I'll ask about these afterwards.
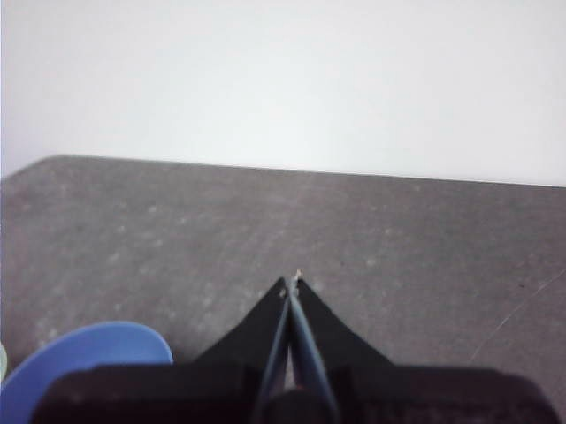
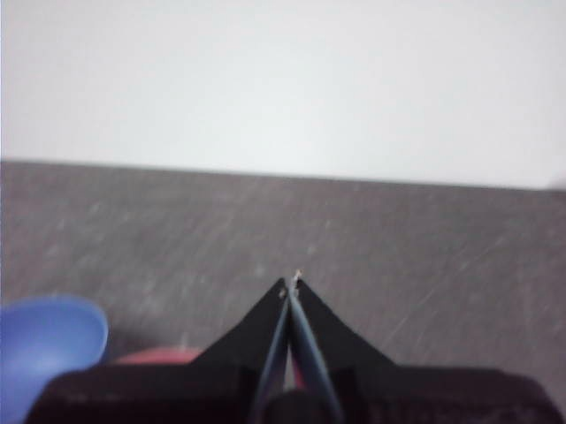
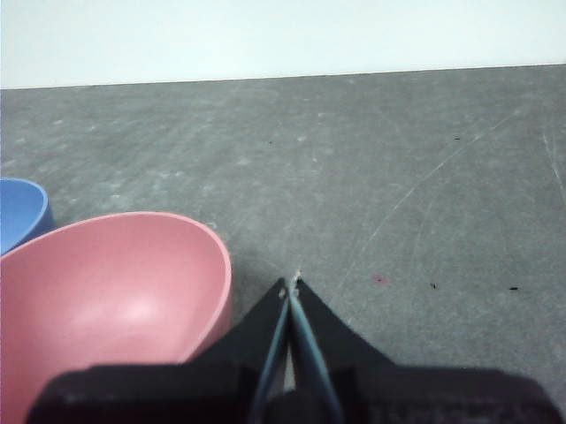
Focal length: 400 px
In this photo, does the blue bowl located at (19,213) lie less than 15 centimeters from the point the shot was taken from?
No
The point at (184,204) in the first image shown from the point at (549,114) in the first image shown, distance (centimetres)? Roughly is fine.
64
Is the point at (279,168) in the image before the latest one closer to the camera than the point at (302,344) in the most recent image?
No
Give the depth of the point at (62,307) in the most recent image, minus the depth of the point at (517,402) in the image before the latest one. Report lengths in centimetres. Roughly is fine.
19
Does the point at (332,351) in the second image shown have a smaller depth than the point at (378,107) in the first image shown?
Yes
